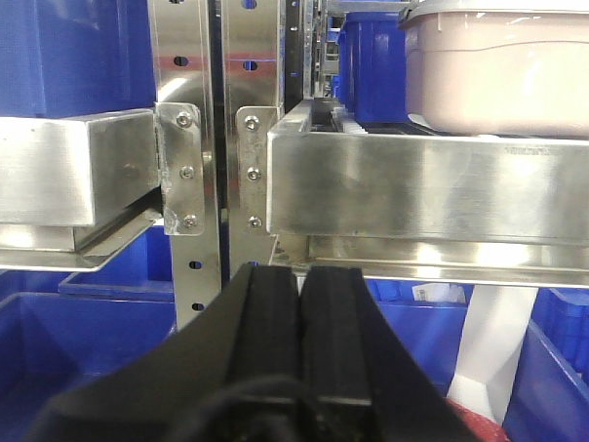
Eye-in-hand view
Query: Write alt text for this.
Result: A dark gripper in front of metal shelving with plastic bins.
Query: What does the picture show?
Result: A metal shelving unit with bolted uprights and horizontal beams holds blue and pale pinkish plastic containers, with more blue surfaces below and a dark gripper in the foreground.
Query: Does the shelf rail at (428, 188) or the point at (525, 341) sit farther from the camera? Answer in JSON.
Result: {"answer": "point at (525, 341)"}
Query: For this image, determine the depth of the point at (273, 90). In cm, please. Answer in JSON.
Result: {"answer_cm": 41}
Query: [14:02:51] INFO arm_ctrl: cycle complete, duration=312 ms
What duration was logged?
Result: 312 ms
